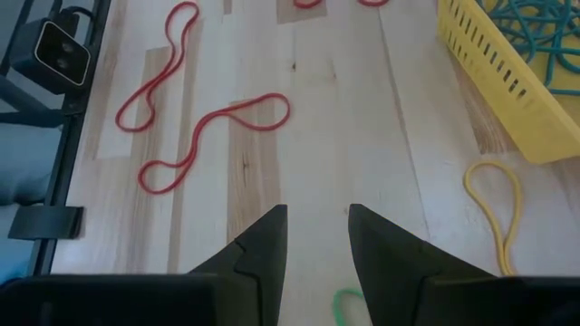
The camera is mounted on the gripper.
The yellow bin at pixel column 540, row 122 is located thirteen centimetres from the end effector's fingertips.
